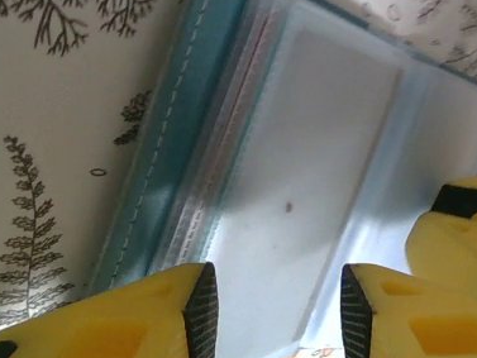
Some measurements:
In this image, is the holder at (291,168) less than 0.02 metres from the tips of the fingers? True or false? False.
